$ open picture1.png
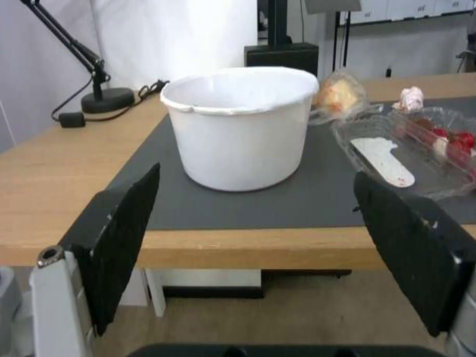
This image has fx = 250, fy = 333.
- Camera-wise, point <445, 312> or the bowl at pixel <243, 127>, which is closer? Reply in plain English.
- Going with point <445, 312>.
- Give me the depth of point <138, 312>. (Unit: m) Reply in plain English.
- Approximately 1.168 m.
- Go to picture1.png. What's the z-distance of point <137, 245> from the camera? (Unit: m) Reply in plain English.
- The camera is 0.106 m from point <137, 245>.
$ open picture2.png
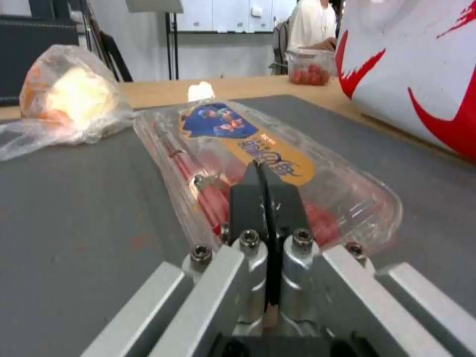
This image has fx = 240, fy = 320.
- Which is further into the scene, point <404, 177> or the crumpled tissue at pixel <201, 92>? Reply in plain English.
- The crumpled tissue at pixel <201, 92>, I'd say.
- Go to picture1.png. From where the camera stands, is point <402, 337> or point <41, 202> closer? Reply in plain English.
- The closer one is point <41, 202>.
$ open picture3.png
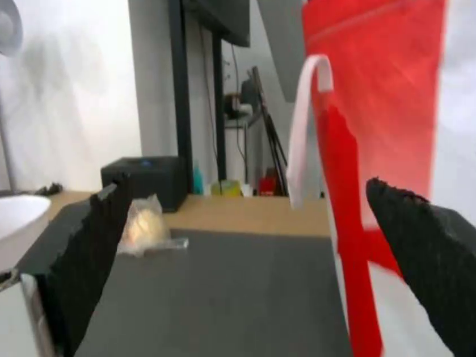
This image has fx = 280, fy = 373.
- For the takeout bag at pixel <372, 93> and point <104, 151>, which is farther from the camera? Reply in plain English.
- I'd go with point <104, 151>.
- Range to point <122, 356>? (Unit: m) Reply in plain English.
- The camera is 0.328 m from point <122, 356>.
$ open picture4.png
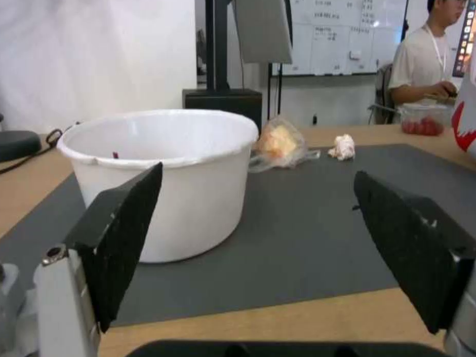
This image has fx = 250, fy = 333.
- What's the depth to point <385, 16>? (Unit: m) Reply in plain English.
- About 2.990 m from the camera.
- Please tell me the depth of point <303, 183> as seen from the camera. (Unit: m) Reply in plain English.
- Depth: 0.432 m.
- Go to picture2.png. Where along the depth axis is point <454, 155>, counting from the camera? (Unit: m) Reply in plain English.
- Approximately 0.279 m.
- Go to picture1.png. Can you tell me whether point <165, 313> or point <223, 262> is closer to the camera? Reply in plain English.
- Point <223, 262>, I think.
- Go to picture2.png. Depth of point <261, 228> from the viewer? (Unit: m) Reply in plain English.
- It's roughly 0.102 m from the lens.
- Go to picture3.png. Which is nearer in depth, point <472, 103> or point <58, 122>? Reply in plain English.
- It looks like point <472, 103> is nearer.
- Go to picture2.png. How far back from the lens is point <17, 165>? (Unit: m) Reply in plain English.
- Estimated at 0.214 m.
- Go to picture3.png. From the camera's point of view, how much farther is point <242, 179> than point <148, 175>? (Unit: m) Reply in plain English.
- Roughly 1.294 m farther from the camera.
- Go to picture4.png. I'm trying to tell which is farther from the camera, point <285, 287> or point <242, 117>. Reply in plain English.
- Point <242, 117> is the more distant one.
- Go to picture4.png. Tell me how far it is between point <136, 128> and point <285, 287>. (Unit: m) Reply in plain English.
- It's about 0.291 m.
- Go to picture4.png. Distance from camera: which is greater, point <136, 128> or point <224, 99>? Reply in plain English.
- Probably point <224, 99>.
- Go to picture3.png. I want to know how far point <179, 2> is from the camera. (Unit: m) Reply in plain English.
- About 0.861 m from the camera.
